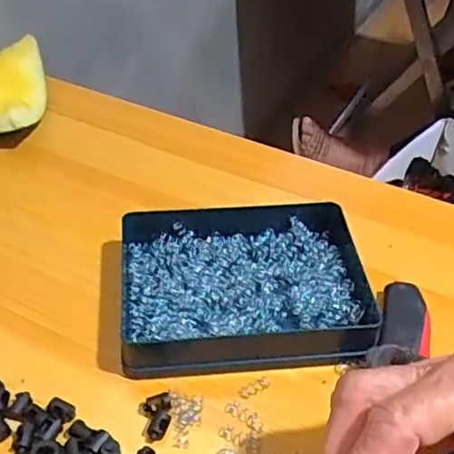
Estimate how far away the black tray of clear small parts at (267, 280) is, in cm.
36.4
